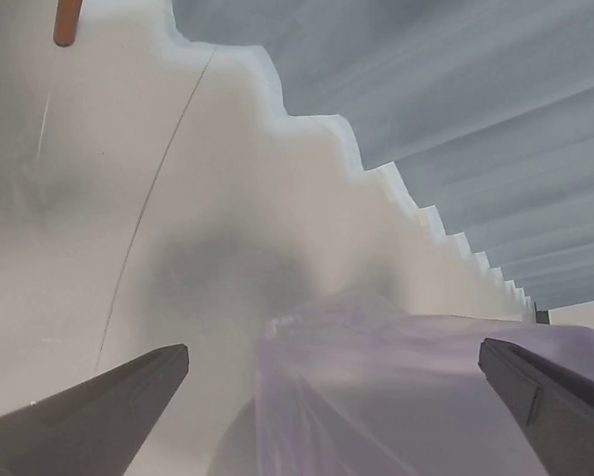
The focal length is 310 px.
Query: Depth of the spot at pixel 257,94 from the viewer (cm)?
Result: 50.7 cm.
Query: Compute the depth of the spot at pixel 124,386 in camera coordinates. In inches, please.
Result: 2.8 in.
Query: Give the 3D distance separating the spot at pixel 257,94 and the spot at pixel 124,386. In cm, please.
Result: 52.1 cm.
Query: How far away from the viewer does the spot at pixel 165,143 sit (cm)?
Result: 38.5 cm.
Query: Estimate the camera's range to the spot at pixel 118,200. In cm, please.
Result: 33.6 cm.
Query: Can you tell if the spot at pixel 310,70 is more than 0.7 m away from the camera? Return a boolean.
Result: False
